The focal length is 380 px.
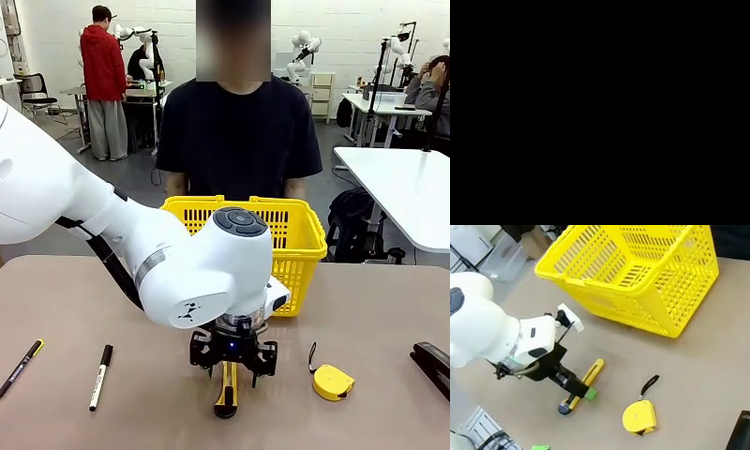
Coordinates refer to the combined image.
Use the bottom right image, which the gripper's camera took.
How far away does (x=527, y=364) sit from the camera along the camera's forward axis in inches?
25.09

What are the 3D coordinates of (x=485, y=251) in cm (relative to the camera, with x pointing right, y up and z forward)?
(-130.8, 95.9, 407.1)

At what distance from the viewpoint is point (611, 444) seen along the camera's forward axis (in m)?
0.679

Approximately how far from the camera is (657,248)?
2.857ft

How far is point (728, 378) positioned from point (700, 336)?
0.393 feet

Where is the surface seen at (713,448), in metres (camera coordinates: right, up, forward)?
(0.176, -0.178, 0.562)

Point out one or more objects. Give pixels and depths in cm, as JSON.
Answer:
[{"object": "yellow basket", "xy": [632, 258], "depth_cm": 96.1}, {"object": "black stapler", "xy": [739, 448], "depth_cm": 49.1}, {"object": "yellow tape measure", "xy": [638, 415], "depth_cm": 65.4}]

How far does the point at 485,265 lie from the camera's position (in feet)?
12.921

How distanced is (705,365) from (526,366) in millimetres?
321

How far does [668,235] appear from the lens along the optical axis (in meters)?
0.808

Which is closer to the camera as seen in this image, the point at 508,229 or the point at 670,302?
the point at 670,302

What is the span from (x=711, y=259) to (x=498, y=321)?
42.8cm

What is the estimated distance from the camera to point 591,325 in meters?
0.920

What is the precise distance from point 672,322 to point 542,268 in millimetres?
329

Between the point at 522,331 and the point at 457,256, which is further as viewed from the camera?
the point at 457,256

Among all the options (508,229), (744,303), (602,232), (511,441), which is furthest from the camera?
(508,229)

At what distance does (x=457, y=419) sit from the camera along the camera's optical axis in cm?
262.2

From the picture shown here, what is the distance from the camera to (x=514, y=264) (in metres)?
3.621
